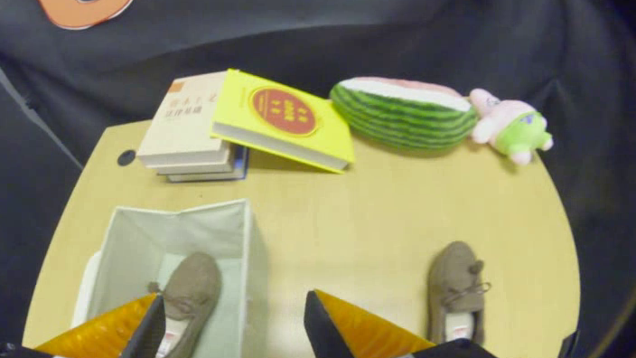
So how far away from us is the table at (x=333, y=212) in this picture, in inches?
20.4 inches.
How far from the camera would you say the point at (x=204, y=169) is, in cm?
51.5 centimeters.
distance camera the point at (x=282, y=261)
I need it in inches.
17.7 inches.
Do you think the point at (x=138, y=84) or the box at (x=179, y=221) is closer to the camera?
The box at (x=179, y=221).
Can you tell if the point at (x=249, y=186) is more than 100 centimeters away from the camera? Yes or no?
No.
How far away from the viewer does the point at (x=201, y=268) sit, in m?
0.400 meters.
